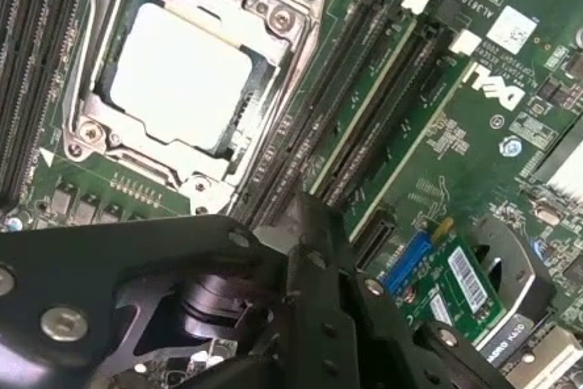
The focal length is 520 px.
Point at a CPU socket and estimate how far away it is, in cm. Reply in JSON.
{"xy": [196, 49], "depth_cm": 18.0}
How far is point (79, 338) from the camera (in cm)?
7.3
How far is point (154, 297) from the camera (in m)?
0.104
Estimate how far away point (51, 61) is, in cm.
18.8
